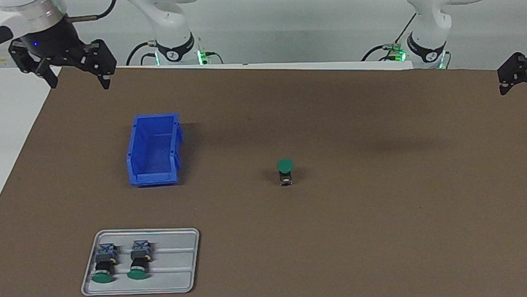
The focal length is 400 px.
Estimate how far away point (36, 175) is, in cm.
100.5
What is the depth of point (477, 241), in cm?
92.1
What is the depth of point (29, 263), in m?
0.88
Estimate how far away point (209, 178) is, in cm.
101.5
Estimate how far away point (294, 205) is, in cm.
97.4
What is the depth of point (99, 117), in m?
1.12
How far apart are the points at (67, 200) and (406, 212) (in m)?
0.83
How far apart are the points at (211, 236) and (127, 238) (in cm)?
19.2
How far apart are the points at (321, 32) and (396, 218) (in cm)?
120.2
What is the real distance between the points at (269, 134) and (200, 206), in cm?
27.4
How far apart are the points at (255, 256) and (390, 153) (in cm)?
45.2
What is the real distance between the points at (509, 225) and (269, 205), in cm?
57.7
